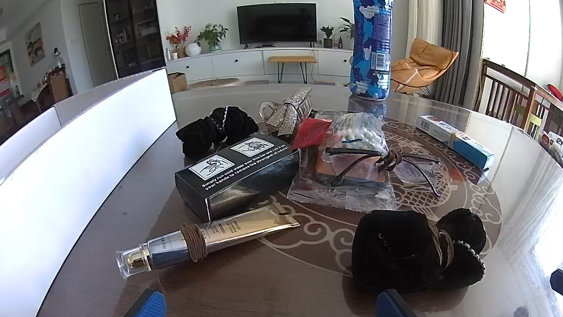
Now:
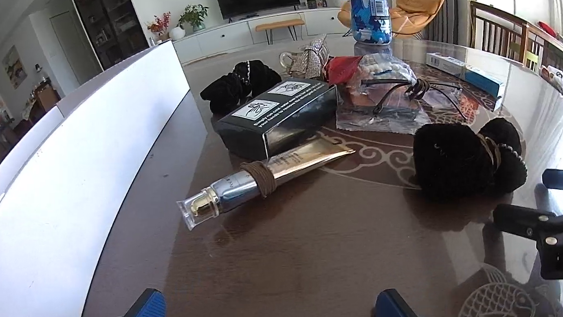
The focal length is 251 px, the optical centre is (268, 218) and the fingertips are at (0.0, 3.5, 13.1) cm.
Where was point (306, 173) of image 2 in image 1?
[242, 243]
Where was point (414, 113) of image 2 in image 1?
[378, 188]
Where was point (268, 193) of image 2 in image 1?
[199, 258]
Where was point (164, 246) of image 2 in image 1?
[113, 282]
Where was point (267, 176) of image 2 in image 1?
[199, 242]
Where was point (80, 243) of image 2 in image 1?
[39, 263]
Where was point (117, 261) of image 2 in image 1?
[70, 286]
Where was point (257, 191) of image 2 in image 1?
[187, 256]
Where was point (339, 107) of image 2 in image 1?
[299, 173]
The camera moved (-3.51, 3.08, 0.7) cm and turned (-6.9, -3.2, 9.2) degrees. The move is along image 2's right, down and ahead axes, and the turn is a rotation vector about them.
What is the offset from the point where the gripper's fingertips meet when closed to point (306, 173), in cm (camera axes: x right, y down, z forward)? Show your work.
Same point in image 1: (242, 243)
Lens distortion: small
With the camera's turn undone = (242, 243) rotated by (6.9, 3.2, -9.2) degrees = (258, 215)
Shift in x = 258 - 306 = -48 px
Pixels from centre = 258 - 268 = -10 px
Depth = (focal length * move right - pixels from centre * move ahead) / shift = (251 * (-3.51) - (-10) * 0.7) / (-48) = (-881.01 - (-7)) / (-48) = -874.01 / (-48) = 18.2 cm
Right of the camera = (x - centre x) * depth / focal length = (306 - 268) * 18.2 / 251 = 2.8 cm
Down from the camera = (y - centre y) * depth / focal length = (173 - 218) * 18.2 / 251 = -3.3 cm
Offset = (right, down, depth) - fingertips = (2.8, -3.3, 18.2) - (0.0, 3.5, 13.1) = (2.8, -6.8, 5.1) cm
Between the fingers? no
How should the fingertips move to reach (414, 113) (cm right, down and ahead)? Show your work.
Same point in image 1: (378, 188)
Lens distortion: too large to triangulate
Depth by eye ~ 19.9 cm
Right of the camera ~ 14.2 cm
Down from the camera ~ -10.3 cm
Offset = (right, down, depth) - fingertips = (14.2, -10.3, 19.9) - (0.0, 3.5, 13.1) = (14.2, -13.8, 6.8) cm
Between the fingers? no
